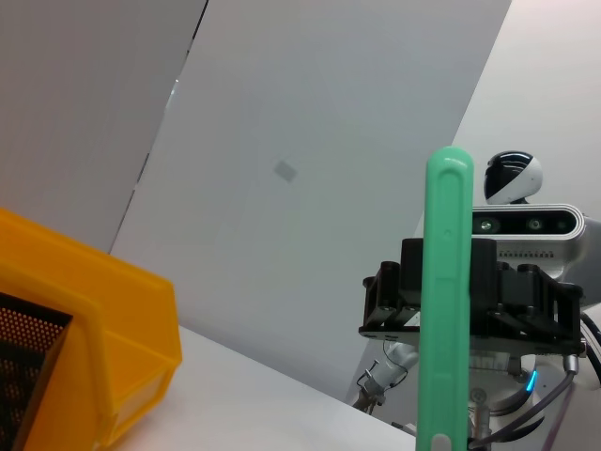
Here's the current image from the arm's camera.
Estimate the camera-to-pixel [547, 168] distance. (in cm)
244.7
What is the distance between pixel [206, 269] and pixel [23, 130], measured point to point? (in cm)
33.8
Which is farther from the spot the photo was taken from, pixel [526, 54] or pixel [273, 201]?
pixel [526, 54]
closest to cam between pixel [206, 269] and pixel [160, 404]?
pixel [160, 404]
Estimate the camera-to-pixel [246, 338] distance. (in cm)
83.1
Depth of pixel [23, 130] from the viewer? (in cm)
57.2
